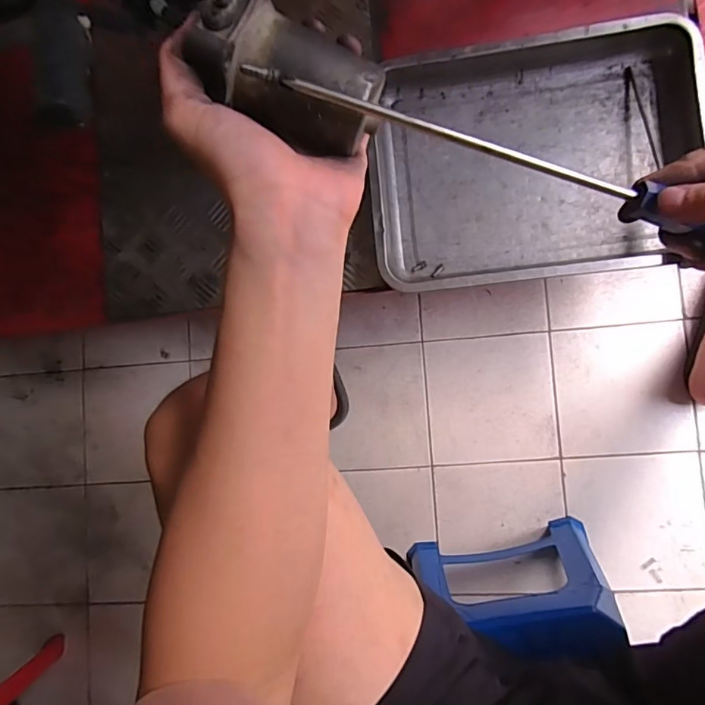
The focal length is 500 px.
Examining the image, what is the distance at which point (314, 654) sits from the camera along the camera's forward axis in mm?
305

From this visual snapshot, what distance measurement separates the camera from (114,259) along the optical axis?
27.69 inches

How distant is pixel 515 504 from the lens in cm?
75.8

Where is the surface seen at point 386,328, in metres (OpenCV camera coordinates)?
(0.058, -0.039, 0.817)

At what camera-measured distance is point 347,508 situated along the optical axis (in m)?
0.34

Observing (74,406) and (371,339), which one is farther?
(74,406)

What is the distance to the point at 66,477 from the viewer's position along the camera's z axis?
892 millimetres

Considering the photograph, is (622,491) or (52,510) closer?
(622,491)

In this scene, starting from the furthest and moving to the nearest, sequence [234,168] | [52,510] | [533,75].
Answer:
1. [52,510]
2. [533,75]
3. [234,168]

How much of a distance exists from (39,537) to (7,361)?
0.33m

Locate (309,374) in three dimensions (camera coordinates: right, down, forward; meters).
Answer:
(-0.021, 0.011, 0.252)

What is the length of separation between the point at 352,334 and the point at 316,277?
57.8cm

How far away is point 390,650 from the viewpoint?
0.34 metres

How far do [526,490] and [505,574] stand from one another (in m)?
0.13

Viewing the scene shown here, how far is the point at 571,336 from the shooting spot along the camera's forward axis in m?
0.76

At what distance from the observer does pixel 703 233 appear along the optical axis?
26.3cm

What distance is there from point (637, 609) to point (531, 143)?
2.238ft

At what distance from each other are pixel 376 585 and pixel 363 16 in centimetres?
70.2

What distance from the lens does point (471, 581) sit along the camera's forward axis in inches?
29.42

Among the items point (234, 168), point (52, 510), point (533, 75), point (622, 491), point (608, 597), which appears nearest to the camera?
point (234, 168)

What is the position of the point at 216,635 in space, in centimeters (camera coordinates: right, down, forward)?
(-6.4, 13.6, 24.0)

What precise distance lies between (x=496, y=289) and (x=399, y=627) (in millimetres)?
567

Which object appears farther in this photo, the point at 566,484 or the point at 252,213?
the point at 566,484
